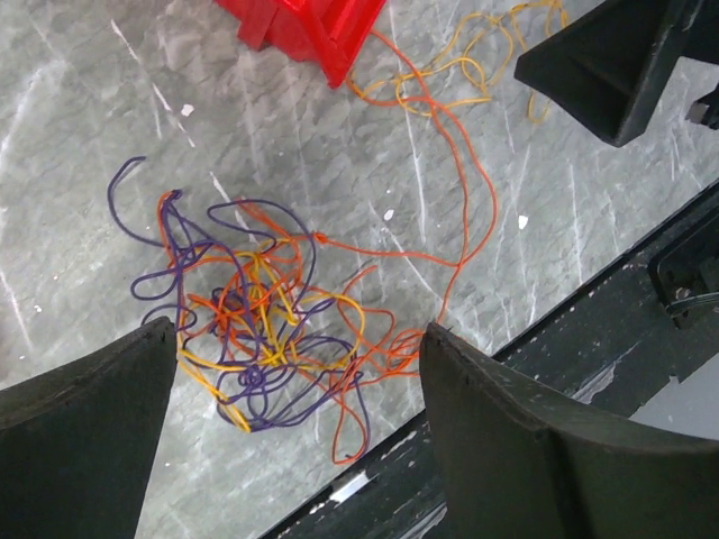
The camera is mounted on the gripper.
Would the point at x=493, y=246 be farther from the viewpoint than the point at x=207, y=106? Yes
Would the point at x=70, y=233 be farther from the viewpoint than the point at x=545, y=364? No
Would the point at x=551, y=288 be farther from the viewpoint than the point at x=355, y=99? Yes
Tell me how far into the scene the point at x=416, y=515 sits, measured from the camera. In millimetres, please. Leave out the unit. 358
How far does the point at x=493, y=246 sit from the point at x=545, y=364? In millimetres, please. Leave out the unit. 105
